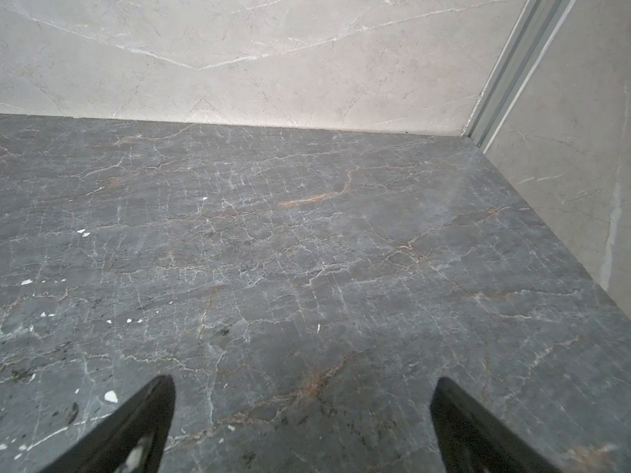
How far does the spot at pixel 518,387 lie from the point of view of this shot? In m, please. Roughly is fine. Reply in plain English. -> Maybe 0.18 metres.
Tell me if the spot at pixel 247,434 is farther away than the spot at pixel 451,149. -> no
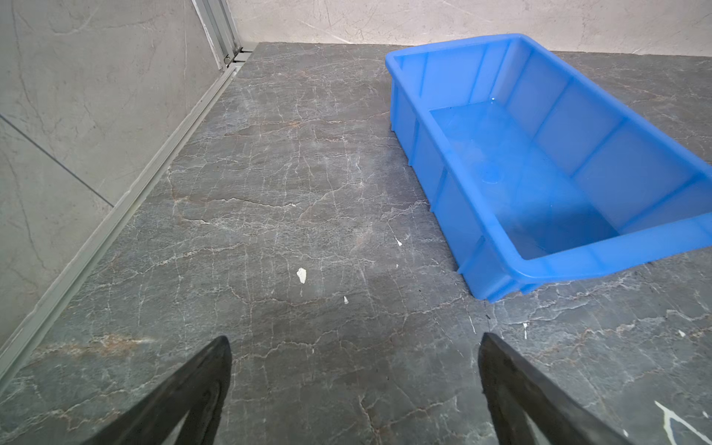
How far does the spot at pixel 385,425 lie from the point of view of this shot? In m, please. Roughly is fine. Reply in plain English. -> Maybe 0.13 metres.
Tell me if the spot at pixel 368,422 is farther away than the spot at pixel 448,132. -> no
